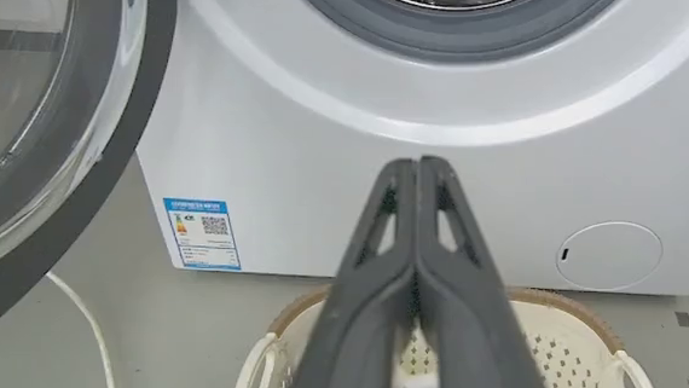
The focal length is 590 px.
Q1. Is it point (28, 29) or point (285, 168) that's closer to the camera? Return JSON.
A1. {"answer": "point (28, 29)"}

Q2. Estimate the camera's range to point (157, 247). In m, please. Return JSON.
A2. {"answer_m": 0.794}

Q3. What distance is point (469, 61) from the camera at (m)? Return JSON.
A3. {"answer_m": 0.513}

Q4. Under 0.3 m from the camera, point (629, 230)? Return JSON.
A4. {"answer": false}

Q5. Less than 1.3 m between the lens and point (229, 70)? Return JSON.
A5. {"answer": true}

Q6. Looking at this photo, what's the depth of point (191, 85) (m)? Return JSON.
A6. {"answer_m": 0.556}

